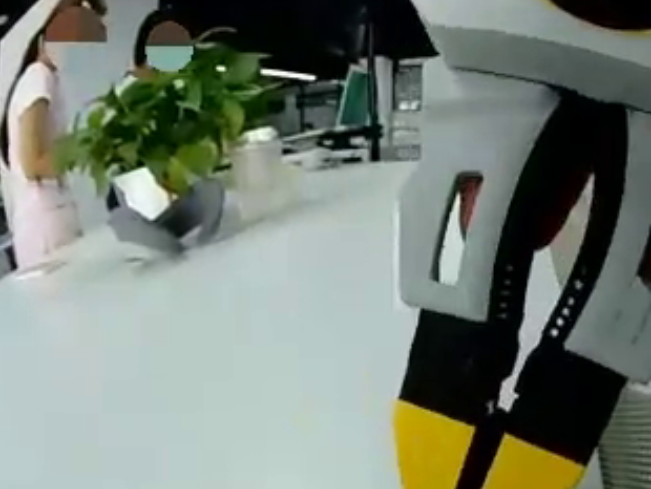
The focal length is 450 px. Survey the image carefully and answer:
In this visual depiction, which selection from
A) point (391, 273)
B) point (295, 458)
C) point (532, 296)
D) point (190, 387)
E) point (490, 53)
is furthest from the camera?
point (391, 273)

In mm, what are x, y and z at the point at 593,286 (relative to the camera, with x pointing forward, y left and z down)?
(81, -56, 6)

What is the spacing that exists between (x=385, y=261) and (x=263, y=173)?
0.331m

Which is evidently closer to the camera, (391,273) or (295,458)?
(295,458)

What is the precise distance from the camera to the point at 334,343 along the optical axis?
0.275 metres

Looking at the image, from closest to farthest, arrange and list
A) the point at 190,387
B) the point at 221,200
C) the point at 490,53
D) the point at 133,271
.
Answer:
1. the point at 490,53
2. the point at 190,387
3. the point at 133,271
4. the point at 221,200

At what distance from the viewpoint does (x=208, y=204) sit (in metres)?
0.626

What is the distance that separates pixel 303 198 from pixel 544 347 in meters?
0.801

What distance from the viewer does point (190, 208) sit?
0.637 metres

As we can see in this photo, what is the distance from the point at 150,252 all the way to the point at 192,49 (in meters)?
0.362

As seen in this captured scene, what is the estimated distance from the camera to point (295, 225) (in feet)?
2.066

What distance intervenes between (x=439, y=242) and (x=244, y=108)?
618mm

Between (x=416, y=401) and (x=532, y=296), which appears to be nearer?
(x=416, y=401)

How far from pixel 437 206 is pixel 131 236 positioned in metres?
0.511

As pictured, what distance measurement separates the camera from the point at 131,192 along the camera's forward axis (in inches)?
26.47

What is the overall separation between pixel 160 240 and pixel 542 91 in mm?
513

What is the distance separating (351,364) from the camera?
9.75 inches

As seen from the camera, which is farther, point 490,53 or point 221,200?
point 221,200

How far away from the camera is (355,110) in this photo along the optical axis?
5.610 feet

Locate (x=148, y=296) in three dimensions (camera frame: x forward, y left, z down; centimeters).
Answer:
(43.7, 18.6, 4.1)

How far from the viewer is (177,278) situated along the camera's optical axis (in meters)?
0.478

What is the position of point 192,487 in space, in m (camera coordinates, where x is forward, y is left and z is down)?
(0.168, 0.065, 0.098)

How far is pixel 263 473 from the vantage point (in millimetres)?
171
